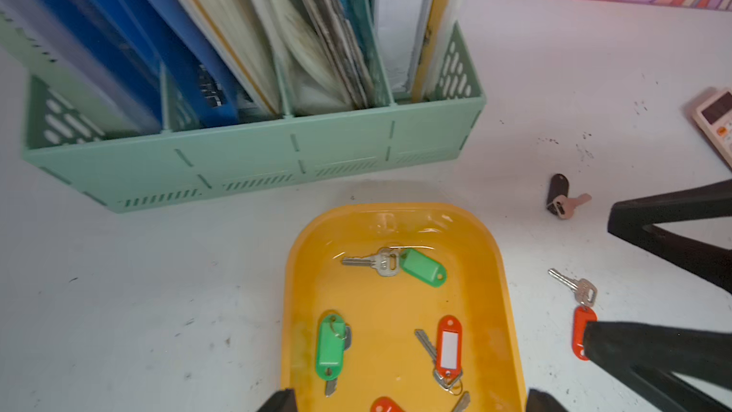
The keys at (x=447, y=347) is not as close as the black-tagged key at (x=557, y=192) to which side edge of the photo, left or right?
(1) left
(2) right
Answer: 2
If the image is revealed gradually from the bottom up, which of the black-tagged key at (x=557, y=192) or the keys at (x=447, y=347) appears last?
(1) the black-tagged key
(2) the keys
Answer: 1
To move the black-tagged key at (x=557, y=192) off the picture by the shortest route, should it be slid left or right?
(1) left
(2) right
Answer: 2
